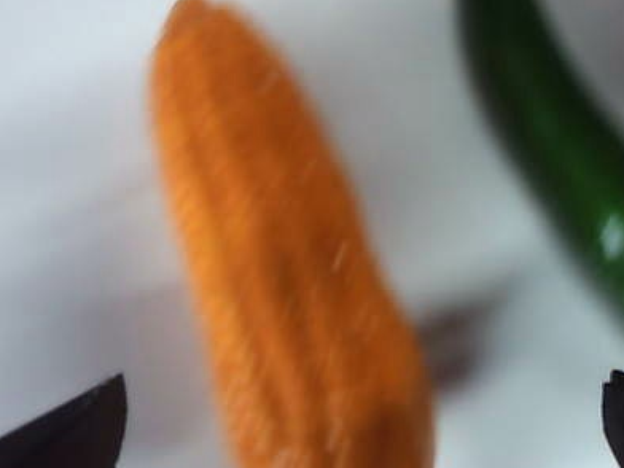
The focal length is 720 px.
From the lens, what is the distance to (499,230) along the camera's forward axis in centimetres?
21.4

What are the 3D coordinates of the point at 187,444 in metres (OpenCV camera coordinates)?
(-0.036, 0.061, 0.210)

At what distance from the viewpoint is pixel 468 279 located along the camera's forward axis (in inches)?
8.38

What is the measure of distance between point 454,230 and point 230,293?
0.085 metres

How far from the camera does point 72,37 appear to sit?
225 millimetres

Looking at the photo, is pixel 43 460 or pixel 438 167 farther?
pixel 438 167

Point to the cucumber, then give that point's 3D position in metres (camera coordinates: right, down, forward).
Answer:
[594, 188], at (0.071, -0.012, 0.179)

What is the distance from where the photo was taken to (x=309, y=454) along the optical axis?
0.486 feet

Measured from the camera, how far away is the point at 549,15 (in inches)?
8.52

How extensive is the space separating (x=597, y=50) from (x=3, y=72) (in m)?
0.177

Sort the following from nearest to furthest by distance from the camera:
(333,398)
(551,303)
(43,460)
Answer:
1. (43,460)
2. (333,398)
3. (551,303)

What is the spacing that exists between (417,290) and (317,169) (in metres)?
0.065

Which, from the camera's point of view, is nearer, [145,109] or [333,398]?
[333,398]

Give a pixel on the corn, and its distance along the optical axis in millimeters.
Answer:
(292, 346), 151 millimeters

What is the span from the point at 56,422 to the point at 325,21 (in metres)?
0.152

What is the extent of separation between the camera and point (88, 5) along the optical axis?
226 millimetres

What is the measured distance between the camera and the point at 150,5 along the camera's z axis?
22.6 cm

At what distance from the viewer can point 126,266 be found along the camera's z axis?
0.216 metres

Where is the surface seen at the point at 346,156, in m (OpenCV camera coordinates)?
(0.010, -0.023, 0.218)
